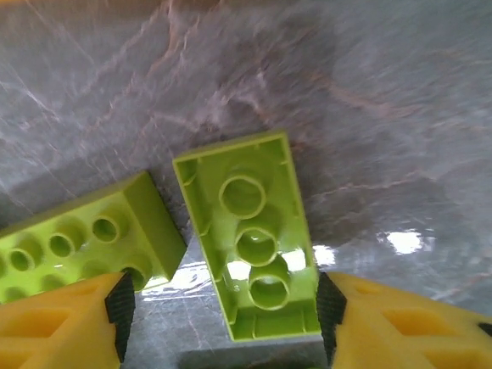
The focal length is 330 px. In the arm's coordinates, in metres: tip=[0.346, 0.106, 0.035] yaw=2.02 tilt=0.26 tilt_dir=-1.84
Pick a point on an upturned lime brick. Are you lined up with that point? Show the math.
Upturned lime brick: at (250, 233)
Spot straight below the gripper: (233, 260)
Offset right in the image ~ 0.006 m
Offset up in the image ~ 0.010 m
Image right, in the arm's axes = (cos(yaw), sin(yaw)) = (cos(2.02), sin(2.02)) = (-0.434, 0.901)
Image up, in the arm's axes = (-sin(yaw), cos(yaw)) = (-0.901, -0.434)
Move = offset right * image right + offset up * image up = 0.006 * (-0.434, 0.901) + 0.010 * (-0.901, -0.434) = (-0.012, 0.001) m
Goal = tip + move = (0.346, 0.106) + (-0.012, 0.001) = (0.334, 0.107) m
Distance to move = sqrt((-0.012)**2 + 0.001**2) = 0.012 m
Lined up (within 0.02 m)? 0.012 < 0.02, so yes
